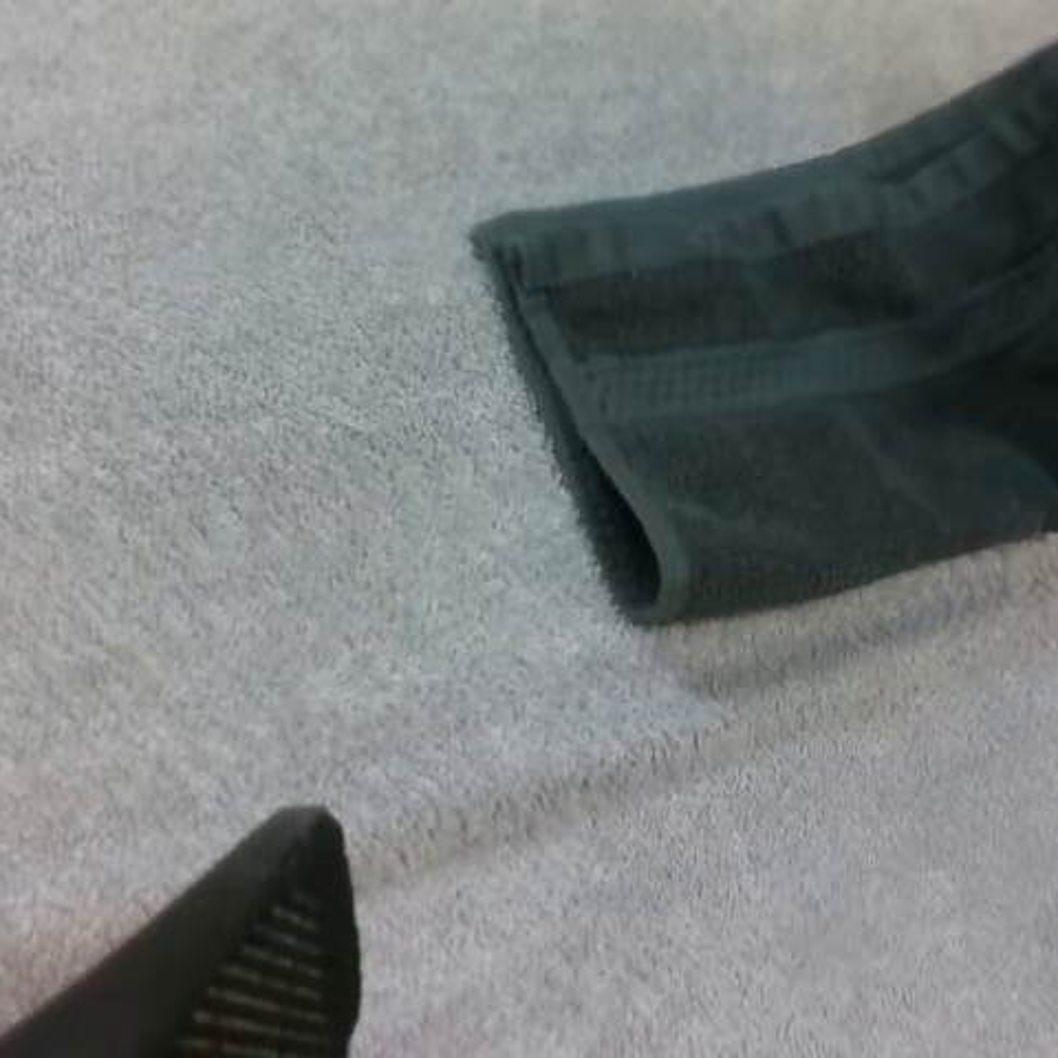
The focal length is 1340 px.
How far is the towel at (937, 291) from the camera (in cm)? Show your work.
Physical size: about 15.1 cm
Endpoints: (884, 136), (1021, 538)
Size in the image = sqrt((1021 - 884)^2 + (538 - 136)^2) = 425 px
Distance = focal length * physical size / size in the image = 1340 * 15.1 / 425 = 47.6 cm
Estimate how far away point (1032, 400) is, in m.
0.428
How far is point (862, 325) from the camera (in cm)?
43.2
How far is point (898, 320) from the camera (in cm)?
43.7
